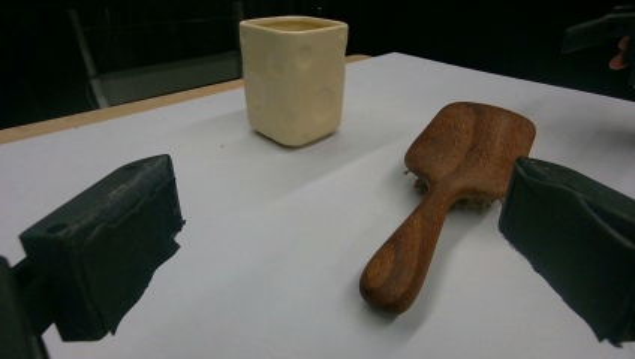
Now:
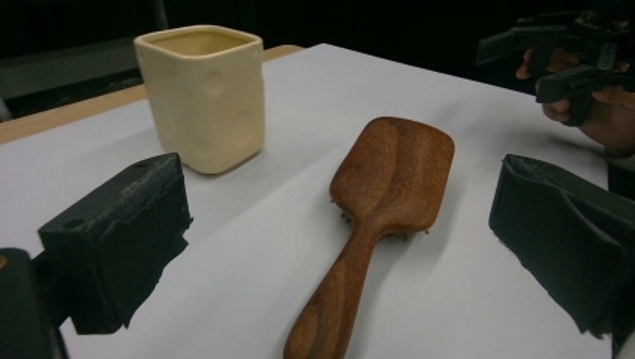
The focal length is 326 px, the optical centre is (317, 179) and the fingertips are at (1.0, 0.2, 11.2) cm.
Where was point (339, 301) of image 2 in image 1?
[415, 243]
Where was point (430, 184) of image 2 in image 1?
[509, 157]
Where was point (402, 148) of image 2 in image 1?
[479, 126]
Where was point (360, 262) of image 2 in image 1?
[436, 216]
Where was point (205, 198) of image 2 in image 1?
[285, 165]
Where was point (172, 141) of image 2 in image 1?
[260, 113]
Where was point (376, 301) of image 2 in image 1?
[449, 259]
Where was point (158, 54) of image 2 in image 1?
[258, 32]
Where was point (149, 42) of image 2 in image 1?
[251, 24]
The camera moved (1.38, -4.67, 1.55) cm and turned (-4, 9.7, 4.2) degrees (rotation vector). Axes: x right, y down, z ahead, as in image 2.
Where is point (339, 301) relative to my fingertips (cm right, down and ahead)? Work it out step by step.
Match in image 1: (415, 243)
Lens distortion: small
Corrected for the turn = (415, 243) rotated by (4, -9.7, -4.2) degrees = (360, 213)
Disparity in y = 213 - 301 = -88 px
Pixels from centre = 213 - 179 = 34 px
Depth = (focal length · move down - pixels from centre · move ahead) / disparity = (326 · (-4.67) - 34 · 1.55) / (-88) = (-1522.42 - 52.7) / (-88) = -1575.12 / (-88) = 17.9 cm
Right of the camera = (x - centre x) · depth / focal length = (339 - 317) · 17.9 / 326 = 1.2 cm
Down from the camera = (y - centre y) · depth / focal length = (301 - 179) · 17.9 / 326 = 6.7 cm
Offset = (right, down, depth) - fingertips = (1.2, 6.7, 17.9) - (1.0, 0.2, 11.2) = (0.2, 6.5, 6.7) cm
Between the fingers? no
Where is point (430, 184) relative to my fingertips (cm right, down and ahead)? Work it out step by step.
Match in image 1: (509, 157)
Lens distortion: small
Corrected for the turn = (509, 157) rotated by (4, -9.7, -4.2) degrees = (439, 125)
Disparity in y = 125 - 184 = -59 px
Pixels from centre = 125 - 179 = -54 px
Depth = (focal length · move down - pixels from centre · move ahead) / disparity = (326 · (-4.67) - (-54) · 1.55) / (-59) = (-1522.42 - (-83.7)) / (-59) = -1438.72 / (-59) = 24.4 cm
Right of the camera = (x - centre x) · depth / focal length = (430 - 317) · 24.4 / 326 = 8.5 cm
Down from the camera = (y - centre y) · depth / focal length = (184 - 179) · 24.4 / 326 = 0.4 cm
Offset = (right, down, depth) - fingertips = (8.5, 0.4, 24.4) - (1.0, 0.2, 11.2) = (7.5, 0.2, 13.2) cm
Between the fingers? no
